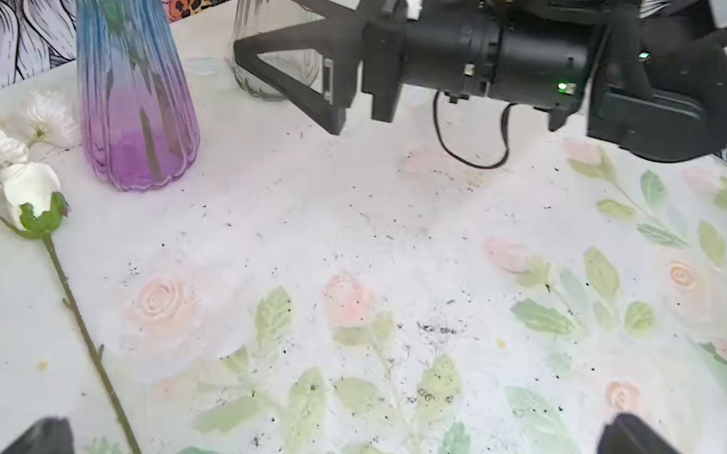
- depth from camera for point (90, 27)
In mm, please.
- 385 millimetres
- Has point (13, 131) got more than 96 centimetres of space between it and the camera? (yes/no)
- No
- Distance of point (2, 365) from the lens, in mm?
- 394 millimetres
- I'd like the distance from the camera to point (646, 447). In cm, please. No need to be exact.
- 9 centimetres
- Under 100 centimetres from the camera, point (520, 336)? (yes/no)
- Yes
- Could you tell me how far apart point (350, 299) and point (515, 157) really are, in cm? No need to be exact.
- 26 centimetres
